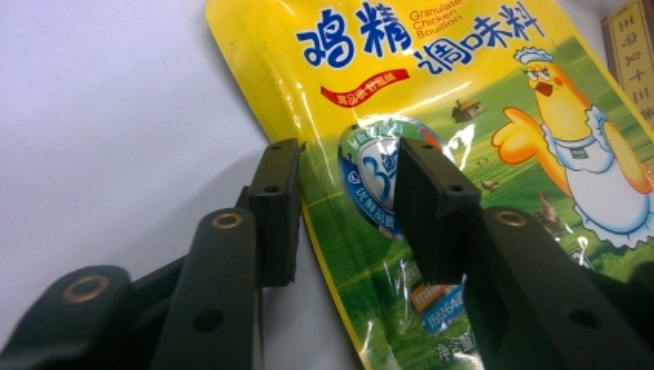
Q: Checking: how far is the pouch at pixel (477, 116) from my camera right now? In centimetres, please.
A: 11.9 centimetres or so.
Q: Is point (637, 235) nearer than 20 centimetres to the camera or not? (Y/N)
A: Y
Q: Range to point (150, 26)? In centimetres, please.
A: It's about 11.1 centimetres away.
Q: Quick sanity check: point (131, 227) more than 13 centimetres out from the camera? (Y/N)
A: N
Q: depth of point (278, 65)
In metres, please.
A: Close to 0.110 metres.
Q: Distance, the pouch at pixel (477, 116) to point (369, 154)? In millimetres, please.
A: 44 millimetres or so.
